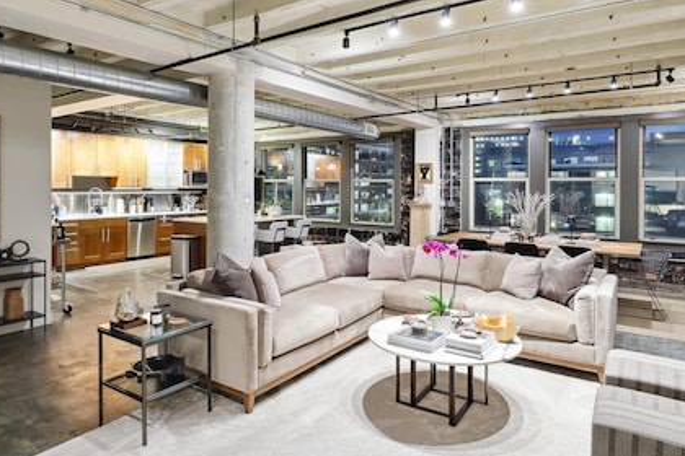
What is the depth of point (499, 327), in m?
3.027
